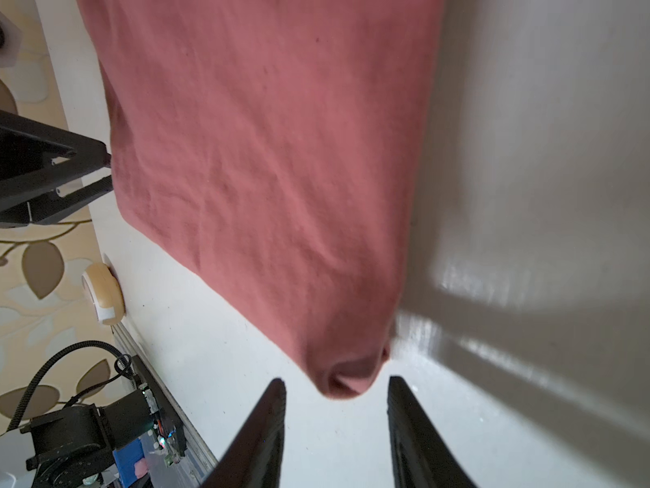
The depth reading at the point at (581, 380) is 7.4 centimeters.
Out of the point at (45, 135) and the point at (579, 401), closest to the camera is the point at (579, 401).
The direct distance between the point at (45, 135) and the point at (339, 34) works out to 23.0 centimeters.
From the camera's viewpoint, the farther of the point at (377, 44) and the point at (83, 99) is the point at (83, 99).
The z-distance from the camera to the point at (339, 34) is 7.1 centimeters.
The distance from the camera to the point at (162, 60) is 13.3 centimeters.
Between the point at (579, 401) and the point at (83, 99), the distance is 56.1 centimeters.
